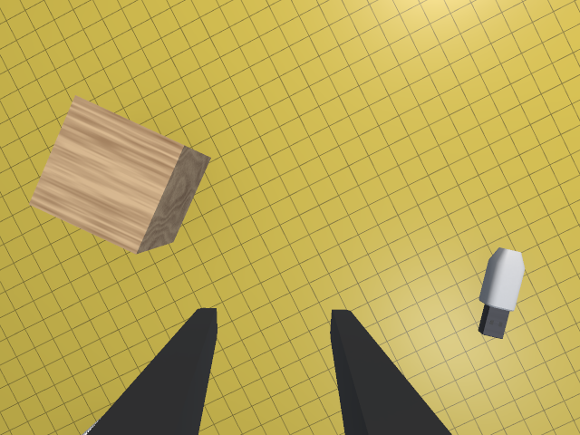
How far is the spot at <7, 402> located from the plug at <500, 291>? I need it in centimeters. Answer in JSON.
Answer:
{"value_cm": 21.4}
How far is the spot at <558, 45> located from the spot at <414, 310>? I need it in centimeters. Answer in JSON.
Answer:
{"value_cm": 12.3}
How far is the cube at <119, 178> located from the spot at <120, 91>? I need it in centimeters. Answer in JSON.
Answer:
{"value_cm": 5.8}
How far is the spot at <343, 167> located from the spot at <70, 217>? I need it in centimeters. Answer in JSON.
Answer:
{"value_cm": 10.4}
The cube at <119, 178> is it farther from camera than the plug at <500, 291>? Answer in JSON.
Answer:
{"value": false}
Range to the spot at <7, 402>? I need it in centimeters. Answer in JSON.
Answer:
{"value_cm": 18.2}
